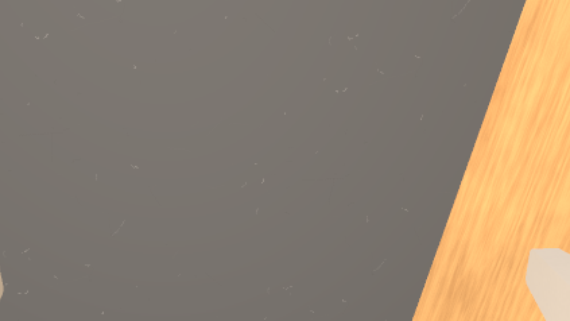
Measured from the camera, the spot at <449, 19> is 33.0 centimetres away.
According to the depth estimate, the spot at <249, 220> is 36.7 centimetres from the camera.
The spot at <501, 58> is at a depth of 34.2 centimetres.
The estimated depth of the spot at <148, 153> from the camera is 34.5 centimetres.
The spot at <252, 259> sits 37.8 centimetres from the camera.
